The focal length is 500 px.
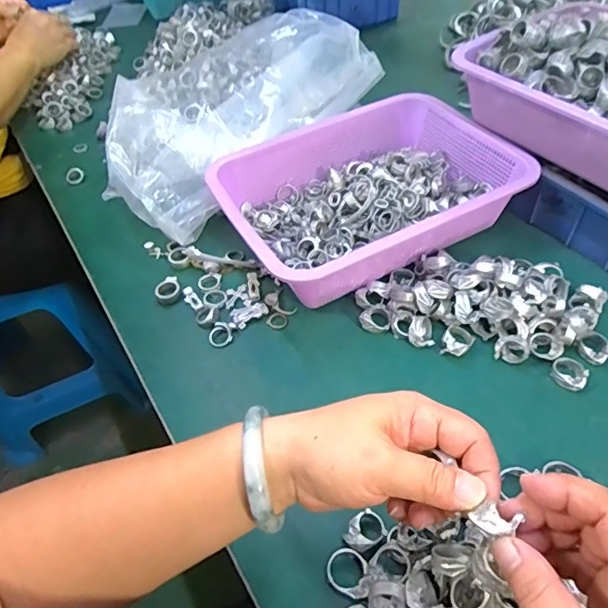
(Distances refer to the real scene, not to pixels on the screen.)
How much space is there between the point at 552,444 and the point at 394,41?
30.70 inches

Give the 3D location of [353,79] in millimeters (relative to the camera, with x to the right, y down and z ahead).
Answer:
(63, -285, 623)

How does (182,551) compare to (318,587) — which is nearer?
(182,551)

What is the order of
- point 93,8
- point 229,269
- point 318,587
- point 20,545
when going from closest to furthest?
1. point 20,545
2. point 318,587
3. point 229,269
4. point 93,8

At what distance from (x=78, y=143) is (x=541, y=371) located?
0.699 meters

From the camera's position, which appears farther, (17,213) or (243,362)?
(17,213)

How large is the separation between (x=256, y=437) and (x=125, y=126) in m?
0.461

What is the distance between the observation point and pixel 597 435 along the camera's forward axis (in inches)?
15.16

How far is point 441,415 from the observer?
10.15 inches

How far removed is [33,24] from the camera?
78.5 cm

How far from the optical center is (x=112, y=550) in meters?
0.270

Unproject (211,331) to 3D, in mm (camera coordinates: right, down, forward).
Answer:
(-89, 27, 484)

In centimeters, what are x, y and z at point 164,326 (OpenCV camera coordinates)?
(-13.9, 2.2, 49.9)

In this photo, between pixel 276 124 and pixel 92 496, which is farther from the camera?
pixel 276 124

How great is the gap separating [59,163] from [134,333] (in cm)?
36.0

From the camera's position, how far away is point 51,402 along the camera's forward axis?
1132mm

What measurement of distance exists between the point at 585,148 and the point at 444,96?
1.178 ft

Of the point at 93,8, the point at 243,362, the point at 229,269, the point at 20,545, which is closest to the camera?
the point at 20,545

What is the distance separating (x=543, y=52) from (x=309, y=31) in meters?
0.296

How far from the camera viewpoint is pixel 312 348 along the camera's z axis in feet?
1.535

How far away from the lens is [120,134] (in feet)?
1.906

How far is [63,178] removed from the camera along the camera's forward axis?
0.684m

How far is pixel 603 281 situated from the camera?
1.594 ft
